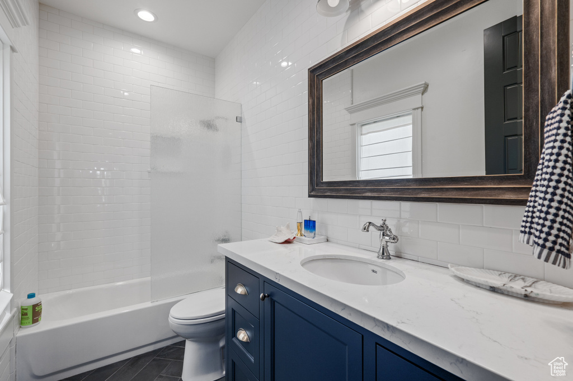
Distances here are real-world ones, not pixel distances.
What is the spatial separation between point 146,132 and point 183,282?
1.61 m

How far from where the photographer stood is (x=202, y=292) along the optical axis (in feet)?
7.08

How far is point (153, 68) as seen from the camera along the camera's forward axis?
110 inches

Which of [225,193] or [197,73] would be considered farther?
[197,73]

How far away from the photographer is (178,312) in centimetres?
178

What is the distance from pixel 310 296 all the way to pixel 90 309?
2.53 m

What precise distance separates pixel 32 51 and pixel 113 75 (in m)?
0.62

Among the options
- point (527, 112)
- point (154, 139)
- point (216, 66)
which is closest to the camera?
point (527, 112)

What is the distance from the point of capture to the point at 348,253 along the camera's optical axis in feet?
4.34

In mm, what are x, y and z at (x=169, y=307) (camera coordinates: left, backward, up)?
(967, -2176, -967)

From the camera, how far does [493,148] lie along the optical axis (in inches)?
36.5

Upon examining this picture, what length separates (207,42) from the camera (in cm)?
282

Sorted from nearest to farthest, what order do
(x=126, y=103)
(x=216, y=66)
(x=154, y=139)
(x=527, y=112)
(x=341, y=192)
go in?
(x=527, y=112) → (x=341, y=192) → (x=154, y=139) → (x=126, y=103) → (x=216, y=66)

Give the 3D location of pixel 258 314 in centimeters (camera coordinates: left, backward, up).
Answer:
(12, -118, -55)

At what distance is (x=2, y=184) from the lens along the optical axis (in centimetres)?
152

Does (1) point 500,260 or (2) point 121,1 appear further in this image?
(2) point 121,1

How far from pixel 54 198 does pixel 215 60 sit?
220cm

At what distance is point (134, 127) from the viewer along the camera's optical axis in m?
2.70

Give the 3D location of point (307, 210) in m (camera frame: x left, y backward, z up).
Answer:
(-0.14, -1.79, -0.13)

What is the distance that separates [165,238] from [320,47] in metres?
1.84

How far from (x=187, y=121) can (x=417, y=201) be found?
6.24ft

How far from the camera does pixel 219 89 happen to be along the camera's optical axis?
3.09 m
